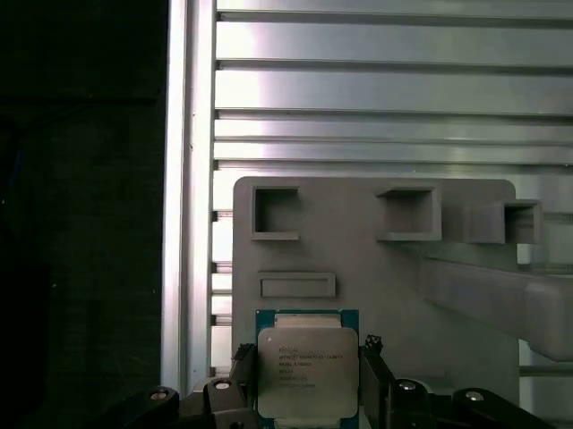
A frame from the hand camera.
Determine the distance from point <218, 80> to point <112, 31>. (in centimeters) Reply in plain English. The estimated distance from point <112, 31> to point <218, 80> is 109.2 centimetres.
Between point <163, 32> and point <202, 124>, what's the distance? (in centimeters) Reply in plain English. In the real scene, point <163, 32> and point <202, 124> are separated by 103.7 centimetres, point to point.
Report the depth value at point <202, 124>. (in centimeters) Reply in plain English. The scene depth at point <202, 124> is 27.7 centimetres.
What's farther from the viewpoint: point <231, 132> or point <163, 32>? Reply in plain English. Of the pair point <231, 132> and point <163, 32>, the one farther out is point <163, 32>.
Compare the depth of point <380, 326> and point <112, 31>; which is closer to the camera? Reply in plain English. Of point <380, 326> and point <112, 31>, the lower depth value goes to point <380, 326>.
